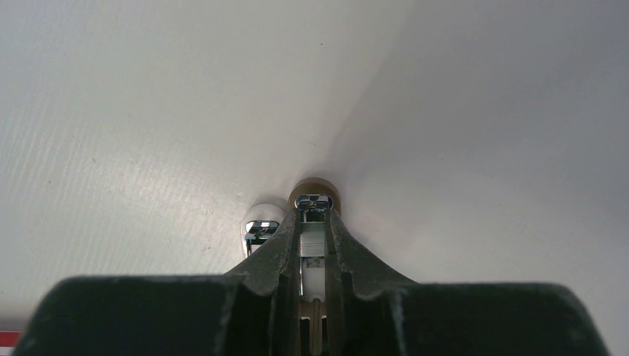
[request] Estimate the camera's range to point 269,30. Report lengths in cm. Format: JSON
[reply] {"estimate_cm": 14.9}
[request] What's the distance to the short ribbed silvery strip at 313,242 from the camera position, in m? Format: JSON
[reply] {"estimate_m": 0.155}
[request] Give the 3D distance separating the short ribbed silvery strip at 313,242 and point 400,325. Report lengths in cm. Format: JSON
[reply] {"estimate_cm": 12.6}
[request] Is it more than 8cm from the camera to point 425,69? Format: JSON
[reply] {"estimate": true}
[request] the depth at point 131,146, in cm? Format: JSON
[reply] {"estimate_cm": 17.1}
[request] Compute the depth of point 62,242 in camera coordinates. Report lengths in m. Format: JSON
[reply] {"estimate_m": 0.193}
